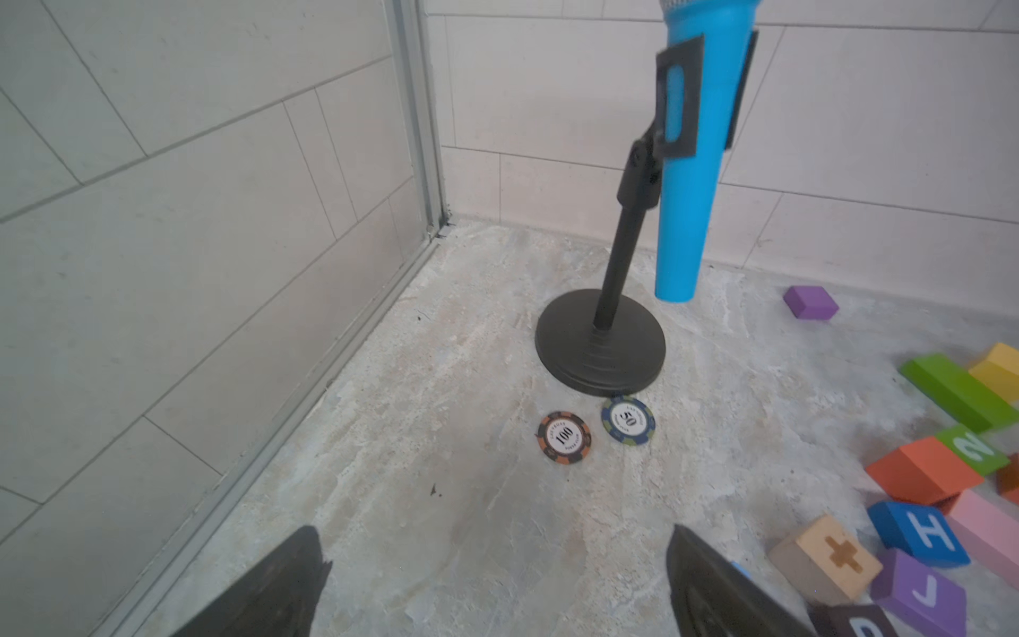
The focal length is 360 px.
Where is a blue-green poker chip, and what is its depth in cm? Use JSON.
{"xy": [628, 419], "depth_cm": 27.2}
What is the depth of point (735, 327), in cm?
33.2
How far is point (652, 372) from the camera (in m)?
0.291
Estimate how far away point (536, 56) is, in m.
0.361
